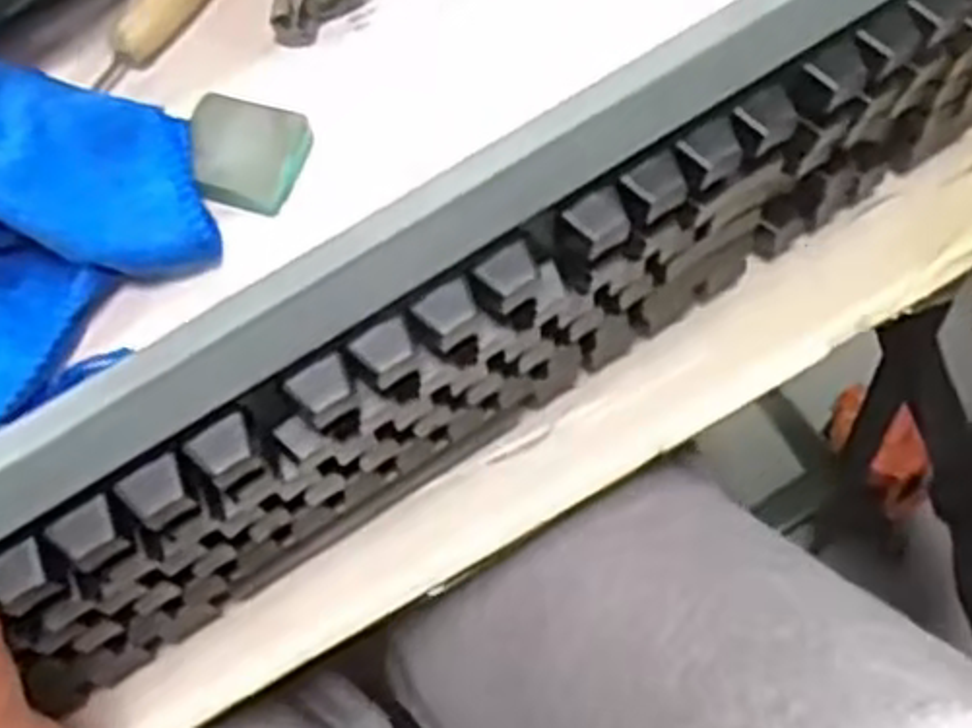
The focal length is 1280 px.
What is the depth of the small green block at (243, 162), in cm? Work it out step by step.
Opposite edges: (188, 120), (311, 150)
Physical span ≈ 5.0 cm
Apparent span = √((311 - 188)² + (150 - 120)²) = 127 px
Distance from the camera = focal length × physical span / apparent span = 1280 × 5.0 / 127 = 50.4 cm
